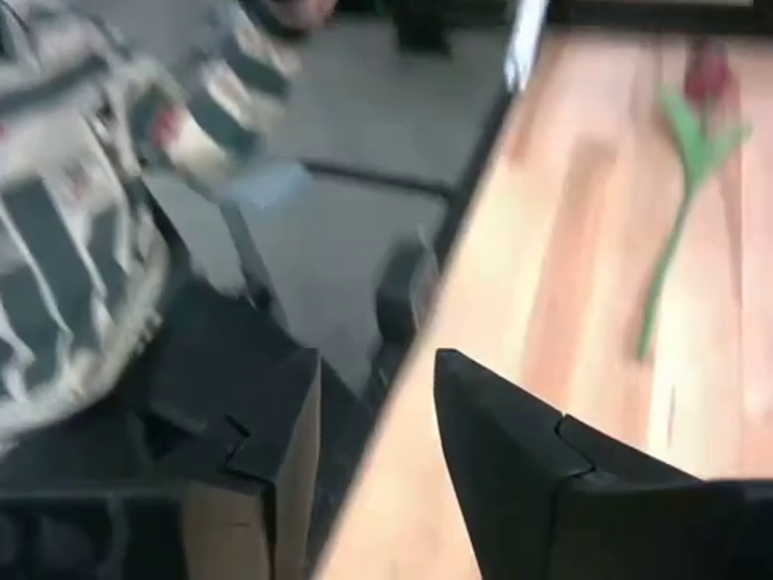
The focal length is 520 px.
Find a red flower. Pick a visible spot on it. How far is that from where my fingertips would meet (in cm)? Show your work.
Where the fingertips would meet: pixel (388, 376), depth ≈ 10.9 cm
Red flower: pixel (707, 71), depth ≈ 45.5 cm
Forward = object depth − fingertip depth = 45.5 − 10.9 = 34.6 cm
Right of the fingertips ≈ 31.6 cm
Down from the fingertips ≈ -20.9 cm
Total distance = √(forward² + right² + down²) = √(34.6² + 31.6² + (-20.9)²) = 51.3 cm
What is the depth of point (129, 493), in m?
0.03
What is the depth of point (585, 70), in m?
0.53
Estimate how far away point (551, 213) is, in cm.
40.9
